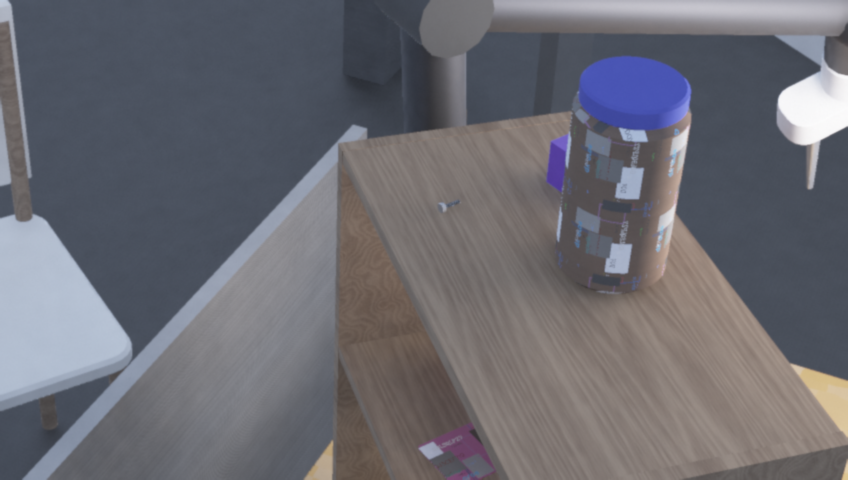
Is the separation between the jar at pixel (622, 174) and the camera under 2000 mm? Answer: Yep.
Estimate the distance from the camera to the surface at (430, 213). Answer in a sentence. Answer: From the viewpoint of this photo, the surface at (430, 213) is 1149 mm away.
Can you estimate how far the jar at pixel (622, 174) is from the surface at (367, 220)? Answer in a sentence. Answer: The surface at (367, 220) and the jar at pixel (622, 174) sit about 292 mm from each other.
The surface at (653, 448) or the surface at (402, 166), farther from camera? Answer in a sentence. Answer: Ranking the surface at (653, 448) and the surface at (402, 166) by depth, the farther comes out as the surface at (402, 166).
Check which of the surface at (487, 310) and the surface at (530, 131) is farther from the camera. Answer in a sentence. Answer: Looking at the surface at (487, 310) and the surface at (530, 131), the one further back is the surface at (530, 131).
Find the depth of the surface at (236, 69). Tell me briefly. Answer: The surface at (236, 69) sits 3924 mm from the camera.
